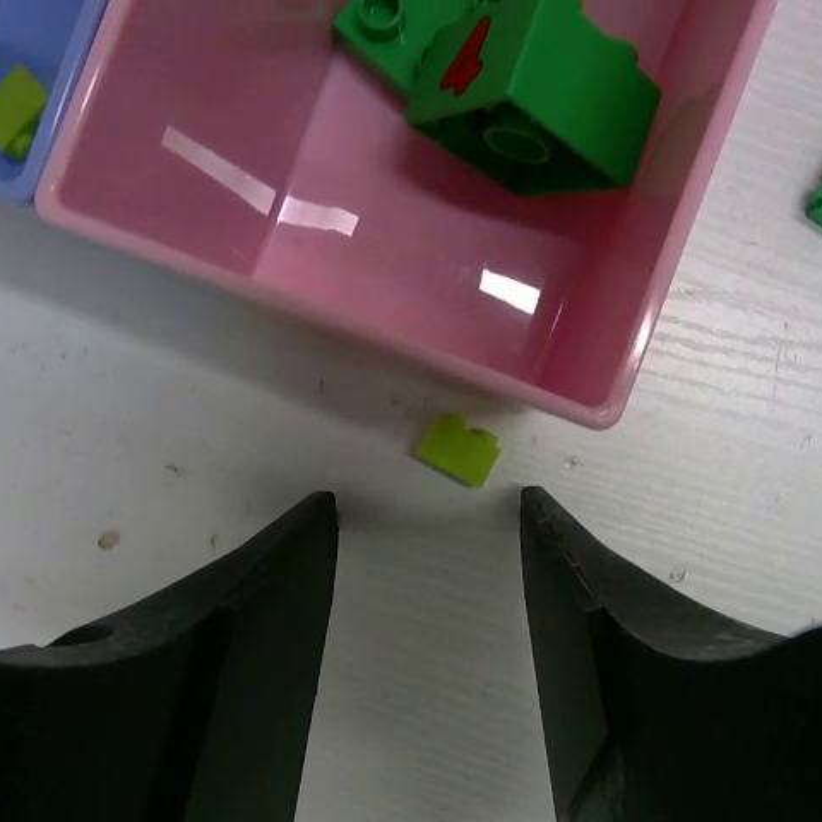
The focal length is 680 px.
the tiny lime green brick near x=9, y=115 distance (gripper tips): 0.120 metres
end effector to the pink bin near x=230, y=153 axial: 0.031 metres
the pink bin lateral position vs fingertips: left 0.034 metres
